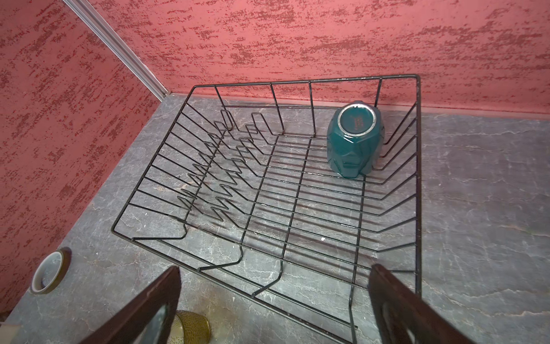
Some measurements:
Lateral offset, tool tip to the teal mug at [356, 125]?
For the teal mug at [356, 125]: 11.5 centimetres right.
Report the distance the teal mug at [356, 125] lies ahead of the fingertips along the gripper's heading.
The teal mug at [356, 125] is 18.9 centimetres ahead.
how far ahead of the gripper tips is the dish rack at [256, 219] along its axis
I'd say 23.9 centimetres.
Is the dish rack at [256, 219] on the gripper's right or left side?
Hmm, left.
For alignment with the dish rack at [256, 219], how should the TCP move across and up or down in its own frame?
It's 2.6 centimetres left and 17.2 centimetres down.
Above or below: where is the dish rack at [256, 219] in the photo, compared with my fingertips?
The dish rack at [256, 219] appears above the fingertips in the photo.
